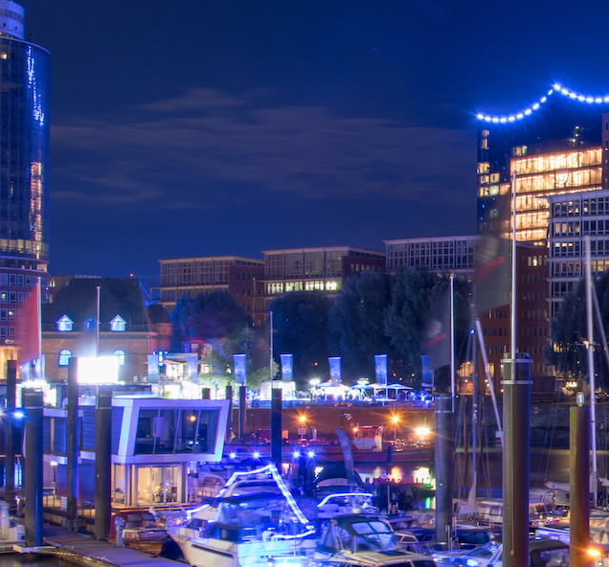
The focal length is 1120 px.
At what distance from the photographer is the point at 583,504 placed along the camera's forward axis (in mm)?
23355

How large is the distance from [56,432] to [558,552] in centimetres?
3765

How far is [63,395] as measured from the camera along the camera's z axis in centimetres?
6502

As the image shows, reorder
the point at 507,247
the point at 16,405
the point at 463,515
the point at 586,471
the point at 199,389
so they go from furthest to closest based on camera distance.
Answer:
the point at 16,405, the point at 199,389, the point at 463,515, the point at 507,247, the point at 586,471

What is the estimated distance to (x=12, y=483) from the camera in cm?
6508

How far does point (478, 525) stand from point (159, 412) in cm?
1465

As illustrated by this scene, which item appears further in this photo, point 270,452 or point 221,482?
point 270,452

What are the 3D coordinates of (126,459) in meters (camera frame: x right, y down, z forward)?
(-7.72, 7.72, 49.84)

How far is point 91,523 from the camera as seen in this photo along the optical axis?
51012 mm

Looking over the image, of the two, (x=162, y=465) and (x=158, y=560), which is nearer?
(x=158, y=560)

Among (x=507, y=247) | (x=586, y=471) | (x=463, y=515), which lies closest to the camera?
(x=586, y=471)

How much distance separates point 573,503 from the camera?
2344 centimetres

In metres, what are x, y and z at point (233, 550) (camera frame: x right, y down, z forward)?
(-2.40, 9.03, 38.02)

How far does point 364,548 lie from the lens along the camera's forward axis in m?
34.1

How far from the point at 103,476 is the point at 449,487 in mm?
13720

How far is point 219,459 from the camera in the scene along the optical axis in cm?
5124

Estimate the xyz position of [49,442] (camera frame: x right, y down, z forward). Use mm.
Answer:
(-16045, 10146, 72572)

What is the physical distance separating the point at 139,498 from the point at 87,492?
11678 mm

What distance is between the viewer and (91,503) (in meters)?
55.2

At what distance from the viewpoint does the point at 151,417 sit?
1953 inches

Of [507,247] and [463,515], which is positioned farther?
[463,515]

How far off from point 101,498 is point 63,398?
19.3 metres

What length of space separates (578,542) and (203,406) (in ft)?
96.1
